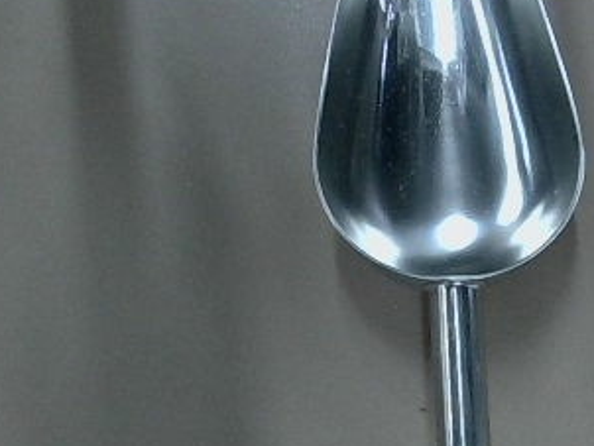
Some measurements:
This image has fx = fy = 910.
- Estimate the distance from the camera to pixel (69, 16). Answer in centimeters. No need to be exact. Say it as you would aloud.
- Thirty-nine centimetres
- Give the depth of pixel (530, 397) relative to the camera. Answer in centimeters. No need to be exact. Say it as you would aloud.
- Thirty-five centimetres
- If you stretched a string from pixel (40, 325) straight to pixel (199, 274), how long would it be? Answer in centimeters. No need to be exact. Say it as you would aloud.
- Seven centimetres
- Find the depth of pixel (36, 112). Answer in centimeters. No need to be exact. Say it as you would aloud.
- Thirty-nine centimetres
